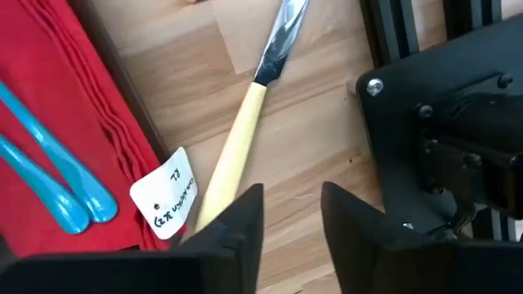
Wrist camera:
Horizontal direction the white tag @ <166, 200> must be moved in the image to align with the gripper: right.
The sideways direction that takes the gripper toward the cream-handled knife @ <237, 140> is left.
Toward the cream-handled knife @ <237, 140>, the white tag @ <166, 200> must move in the image in this vertical direction: up.
